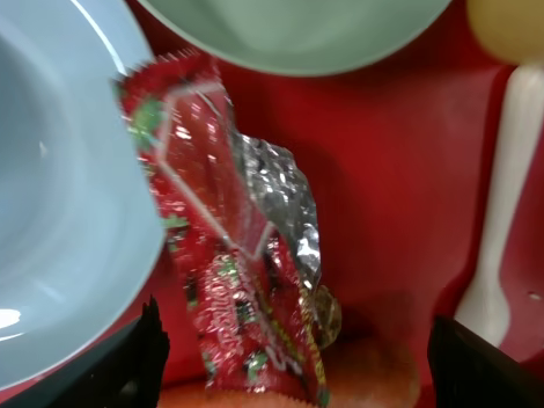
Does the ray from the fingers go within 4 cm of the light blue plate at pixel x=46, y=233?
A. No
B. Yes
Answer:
A
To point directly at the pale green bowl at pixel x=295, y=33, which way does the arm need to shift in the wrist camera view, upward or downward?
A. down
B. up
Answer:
B
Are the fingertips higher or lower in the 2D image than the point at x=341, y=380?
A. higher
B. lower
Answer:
A
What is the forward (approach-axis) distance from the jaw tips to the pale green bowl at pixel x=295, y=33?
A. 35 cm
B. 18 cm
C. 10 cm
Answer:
C
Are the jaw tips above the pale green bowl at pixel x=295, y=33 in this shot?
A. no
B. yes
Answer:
A
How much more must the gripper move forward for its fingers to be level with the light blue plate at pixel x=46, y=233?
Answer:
6 cm
